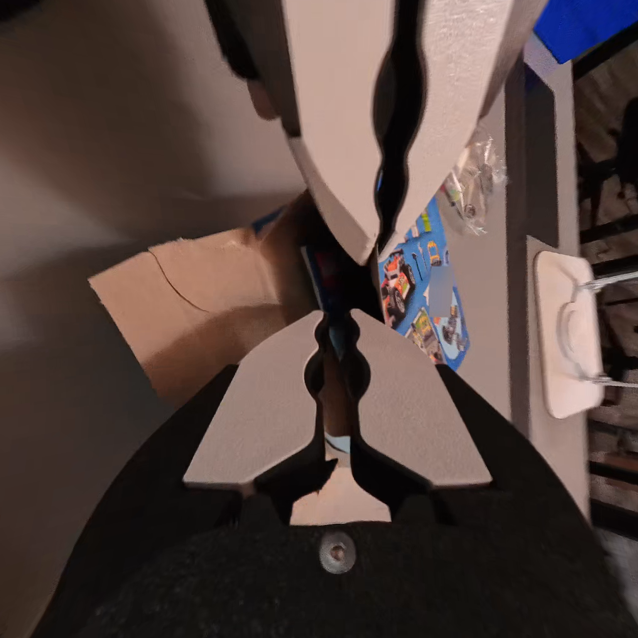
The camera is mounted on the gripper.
Work out how far the point at x=255, y=96 is from the camera's viewpoint. Report lengths in centimeters. Digits only.
Answer: 10
How far does the camera sit from the point at x=58, y=430 in centimeters? Digits only.
Answer: 16
Do you think the point at x=533, y=361 or the point at x=53, y=550 is closer to the camera?
Answer: point at x=53, y=550
Length of the straight line joining the point at x=58, y=430 and the point at x=533, y=361 in centimeters? Digits only.
Answer: 46
What's the range from the camera to the point at x=281, y=8 in centimeters? Digits only.
Answer: 7
